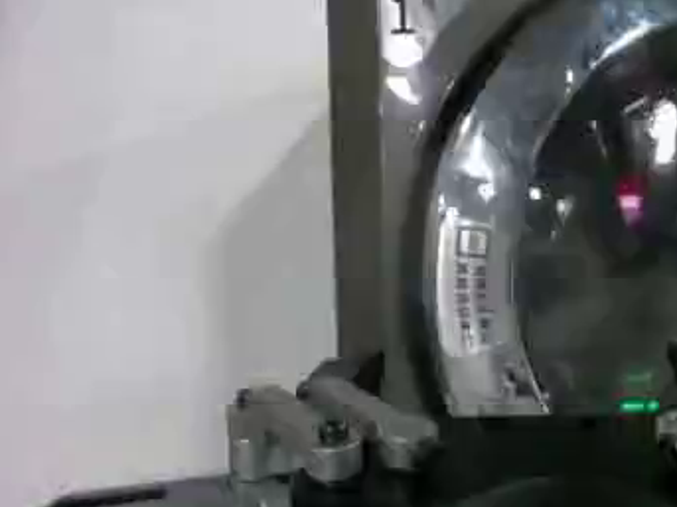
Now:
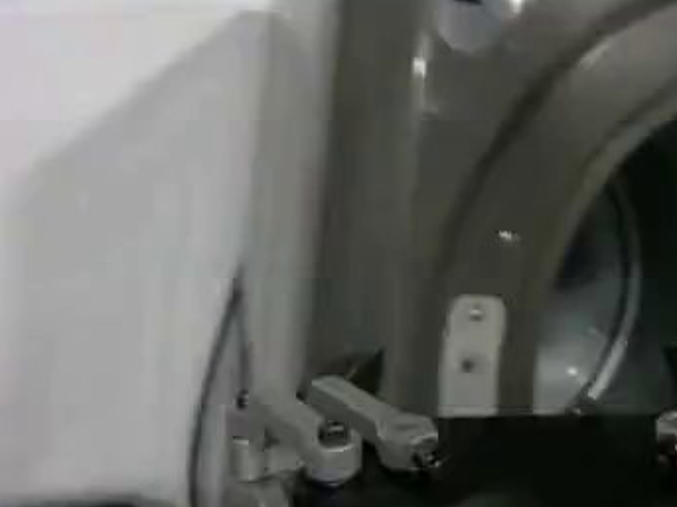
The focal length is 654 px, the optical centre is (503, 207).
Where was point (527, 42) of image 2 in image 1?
[450, 48]
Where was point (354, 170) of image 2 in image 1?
[348, 160]
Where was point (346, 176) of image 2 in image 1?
[344, 165]
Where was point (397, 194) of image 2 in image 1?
[375, 170]
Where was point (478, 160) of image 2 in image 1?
[428, 138]
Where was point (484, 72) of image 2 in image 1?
[422, 77]
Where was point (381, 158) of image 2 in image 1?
[363, 149]
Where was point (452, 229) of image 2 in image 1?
[417, 188]
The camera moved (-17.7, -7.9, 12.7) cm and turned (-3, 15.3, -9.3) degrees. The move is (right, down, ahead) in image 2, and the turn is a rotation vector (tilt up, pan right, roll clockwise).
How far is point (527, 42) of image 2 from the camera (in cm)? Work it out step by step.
Match in image 1: (450, 48)
Lens distortion: small
With the camera's turn undone = (450, 48) rotated by (3, -15.3, 9.3) degrees = (297, -20)
Parallax in x = 297 - 527 = -230 px
Pixels from centre = 297 - 503 = -206 px
Depth = (focal length * move right - pixels from centre * move ahead) / parallax = (654 * (-17.7) - (-206) * 12.7) / (-230) = (-11575.8 - (-2616.2)) / (-230) = -8959.6 / (-230) = 39.0 cm
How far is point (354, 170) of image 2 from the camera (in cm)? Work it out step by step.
Match in image 1: (348, 160)
Lens distortion: small
With the camera's turn undone = (348, 160) rotated by (3, -15.3, 9.3) degrees = (159, 76)
Parallax in x = 159 - 354 = -195 px
Pixels from centre = 159 - 503 = -344 px
Depth = (focal length * move right - pixels from centre * move ahead) / parallax = (654 * (-17.7) - (-344) * 12.7) / (-195) = (-11575.8 - (-4368.8)) / (-195) = -7207 / (-195) = 37.0 cm
